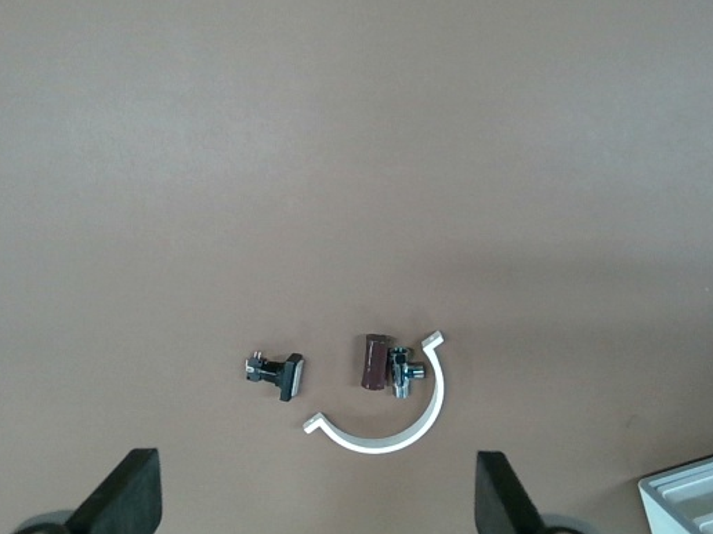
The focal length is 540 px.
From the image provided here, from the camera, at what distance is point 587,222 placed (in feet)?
2.05

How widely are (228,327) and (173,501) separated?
24.1 centimetres

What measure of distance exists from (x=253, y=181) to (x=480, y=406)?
38.3 centimetres

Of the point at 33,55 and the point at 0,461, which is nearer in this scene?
the point at 33,55

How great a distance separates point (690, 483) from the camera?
64.8cm

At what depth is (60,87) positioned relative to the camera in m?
0.59

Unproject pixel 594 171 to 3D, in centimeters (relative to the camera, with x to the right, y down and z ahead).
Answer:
(27.3, -10.9, 61.6)

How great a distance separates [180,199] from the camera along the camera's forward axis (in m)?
0.61

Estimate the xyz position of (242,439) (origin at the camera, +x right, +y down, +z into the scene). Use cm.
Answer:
(-14.1, 21.4, 65.5)

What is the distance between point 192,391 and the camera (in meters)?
0.65

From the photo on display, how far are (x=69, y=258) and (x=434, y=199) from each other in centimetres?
42.9

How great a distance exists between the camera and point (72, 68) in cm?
58.8

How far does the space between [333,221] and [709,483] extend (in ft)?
1.83

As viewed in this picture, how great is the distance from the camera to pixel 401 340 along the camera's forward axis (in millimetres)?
640

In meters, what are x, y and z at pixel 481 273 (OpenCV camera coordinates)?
(0.147, 0.008, 0.630)

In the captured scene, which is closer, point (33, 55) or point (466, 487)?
point (33, 55)

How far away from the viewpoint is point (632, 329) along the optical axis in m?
0.64

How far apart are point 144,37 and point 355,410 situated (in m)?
0.49

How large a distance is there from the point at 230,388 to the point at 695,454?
0.59m

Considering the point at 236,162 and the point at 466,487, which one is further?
the point at 466,487

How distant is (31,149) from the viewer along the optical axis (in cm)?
60.0
